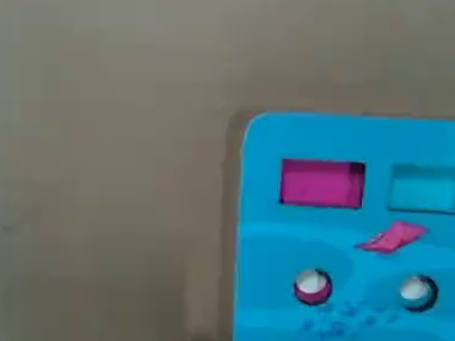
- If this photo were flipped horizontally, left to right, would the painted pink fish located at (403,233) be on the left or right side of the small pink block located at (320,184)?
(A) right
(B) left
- (B) left
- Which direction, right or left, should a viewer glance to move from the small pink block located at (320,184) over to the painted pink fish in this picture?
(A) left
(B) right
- (B) right
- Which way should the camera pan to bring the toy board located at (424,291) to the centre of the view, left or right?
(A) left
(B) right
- (B) right
